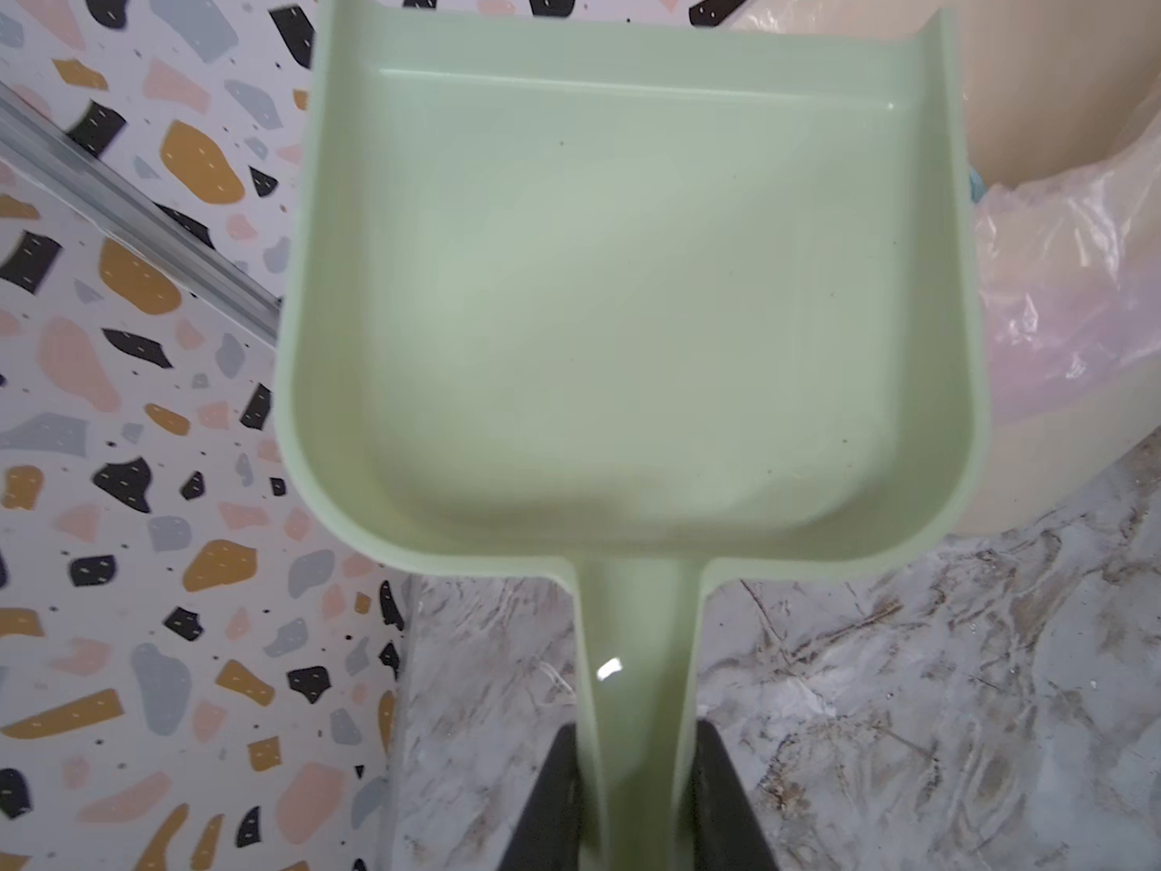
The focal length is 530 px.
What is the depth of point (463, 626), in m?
0.516
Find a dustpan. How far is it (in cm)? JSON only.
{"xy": [632, 343], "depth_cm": 11.0}
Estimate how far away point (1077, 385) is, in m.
0.150
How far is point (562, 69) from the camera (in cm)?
11.3
